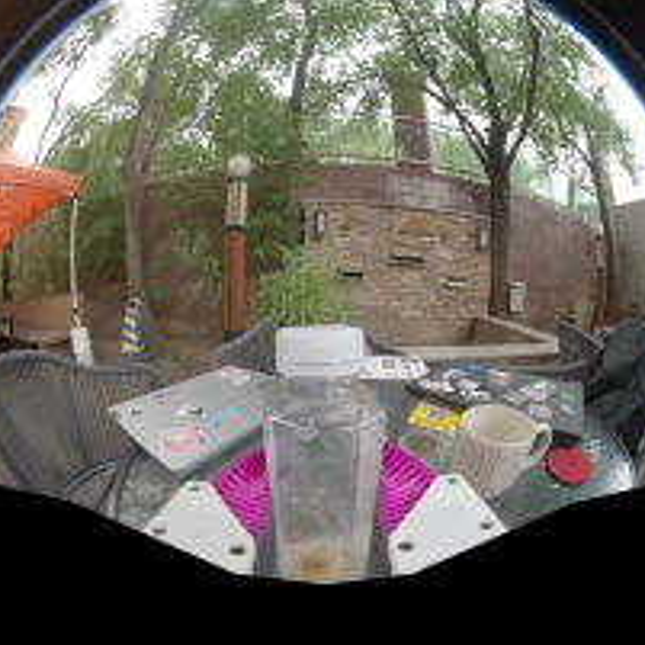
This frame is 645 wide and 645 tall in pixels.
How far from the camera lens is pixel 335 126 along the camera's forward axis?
294.8 cm

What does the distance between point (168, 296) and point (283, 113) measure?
2558mm

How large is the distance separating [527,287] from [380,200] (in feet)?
8.63

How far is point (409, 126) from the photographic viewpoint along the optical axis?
9.834 ft

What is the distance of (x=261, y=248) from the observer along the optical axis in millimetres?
2925

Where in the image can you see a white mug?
(495, 447)

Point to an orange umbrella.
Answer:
(11, 203)

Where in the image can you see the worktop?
(146, 492)

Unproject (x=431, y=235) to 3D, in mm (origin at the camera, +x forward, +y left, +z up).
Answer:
(3272, -1386, 1113)

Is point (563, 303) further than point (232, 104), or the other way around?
point (563, 303)

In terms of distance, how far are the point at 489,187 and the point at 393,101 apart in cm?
184.9

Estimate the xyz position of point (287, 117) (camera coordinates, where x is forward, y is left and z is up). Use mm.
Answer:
(2639, 426, 2442)

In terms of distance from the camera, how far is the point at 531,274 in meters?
3.39

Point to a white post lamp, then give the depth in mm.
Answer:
[235,213], 2262 mm

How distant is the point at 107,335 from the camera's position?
115.94 inches

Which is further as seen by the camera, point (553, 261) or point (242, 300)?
point (553, 261)

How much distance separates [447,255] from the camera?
10.921 ft

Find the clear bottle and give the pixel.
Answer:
(322, 460)

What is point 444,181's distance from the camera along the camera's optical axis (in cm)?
316.9

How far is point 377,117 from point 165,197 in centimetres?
287.9

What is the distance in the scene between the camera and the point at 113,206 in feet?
8.46

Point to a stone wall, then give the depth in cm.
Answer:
(415, 255), 330.9 cm
